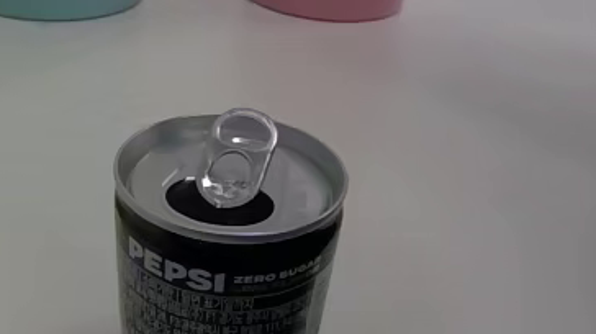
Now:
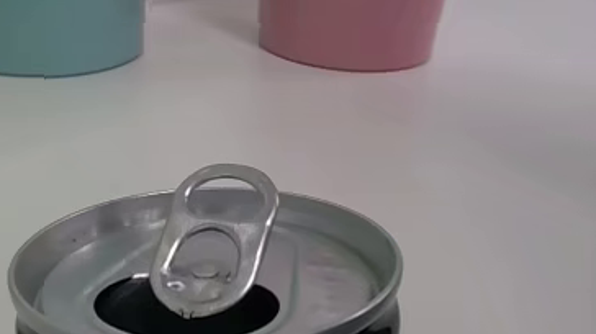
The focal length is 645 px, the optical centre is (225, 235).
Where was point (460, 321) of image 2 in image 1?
[397, 215]
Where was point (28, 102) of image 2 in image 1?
[42, 42]
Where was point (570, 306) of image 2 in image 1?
[485, 206]
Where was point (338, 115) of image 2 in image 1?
[313, 58]
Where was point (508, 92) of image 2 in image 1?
[465, 42]
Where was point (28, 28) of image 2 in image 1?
out of view
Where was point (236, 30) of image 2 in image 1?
out of view
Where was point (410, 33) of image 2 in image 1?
out of view
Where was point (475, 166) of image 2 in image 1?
[426, 102]
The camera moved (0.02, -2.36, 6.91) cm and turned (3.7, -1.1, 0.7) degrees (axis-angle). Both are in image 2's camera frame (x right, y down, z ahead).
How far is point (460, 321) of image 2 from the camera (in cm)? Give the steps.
In image 1: (397, 215)
Lens distortion: small
With the camera's turn undone = (397, 215) rotated by (-3.7, 1.1, -0.7) degrees = (410, 254)
Shift in y = 254 − 321 = -67 px
Pixels from centre = 254 − 235 = 19 px
Depth = (focal length × move down − pixels from centre × move ahead) / shift = (645 × (-2.36) − 19 × 6.91) / (-67) = (-1522.2 − 131.29) / (-67) = -1653.49 / (-67) = 24.7 cm
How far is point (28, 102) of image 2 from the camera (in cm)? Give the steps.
In image 1: (42, 42)
Lens distortion: small
With the camera's turn undone = (42, 42) rotated by (-3.7, 1.1, -0.7) degrees = (56, 90)
Shift in x = 56 − 28 = 28 px
Pixels from centre = 56 − 225 = -169 px
Depth = (focal length × move right − pixels from centre × move ahead) / shift = (645 × 0.02 − (-169) × 6.91) / 28 = (12.9 − (-1167.79)) / 28 = 1180.69 / 28 = 42.2 cm
